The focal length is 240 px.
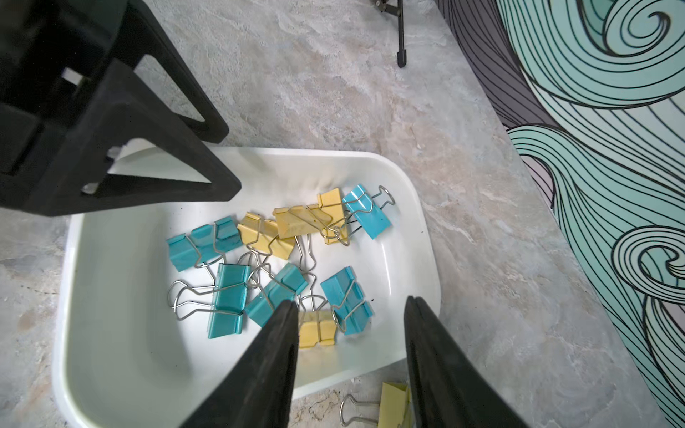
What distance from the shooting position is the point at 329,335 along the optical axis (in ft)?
0.697

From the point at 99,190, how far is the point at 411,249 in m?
0.221

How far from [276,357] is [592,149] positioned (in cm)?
51.1

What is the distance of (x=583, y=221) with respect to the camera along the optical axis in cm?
39.6

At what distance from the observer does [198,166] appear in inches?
4.79

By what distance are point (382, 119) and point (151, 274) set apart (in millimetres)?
318

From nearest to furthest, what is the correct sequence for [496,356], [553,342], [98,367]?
[98,367] < [496,356] < [553,342]

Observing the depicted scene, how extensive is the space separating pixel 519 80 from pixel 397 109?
240 millimetres

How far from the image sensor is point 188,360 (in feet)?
0.599

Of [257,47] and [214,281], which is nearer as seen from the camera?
[214,281]

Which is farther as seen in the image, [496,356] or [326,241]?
[496,356]

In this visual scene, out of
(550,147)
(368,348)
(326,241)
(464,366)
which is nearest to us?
(464,366)

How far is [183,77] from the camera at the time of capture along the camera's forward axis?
5.48 inches

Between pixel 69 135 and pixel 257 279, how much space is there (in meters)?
0.161

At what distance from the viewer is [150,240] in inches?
7.48

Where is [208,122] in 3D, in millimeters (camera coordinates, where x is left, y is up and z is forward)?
(97, 57, 166)

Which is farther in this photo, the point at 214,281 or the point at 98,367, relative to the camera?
the point at 214,281

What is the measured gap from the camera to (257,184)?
21.6cm

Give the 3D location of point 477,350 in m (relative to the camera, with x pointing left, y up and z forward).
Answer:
(-0.148, -0.149, 0.277)

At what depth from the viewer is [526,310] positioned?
325 millimetres

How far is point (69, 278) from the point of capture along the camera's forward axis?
12.6 centimetres

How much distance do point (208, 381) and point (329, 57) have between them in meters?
0.393

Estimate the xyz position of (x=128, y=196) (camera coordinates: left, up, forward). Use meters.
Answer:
(0.104, 0.006, 0.114)
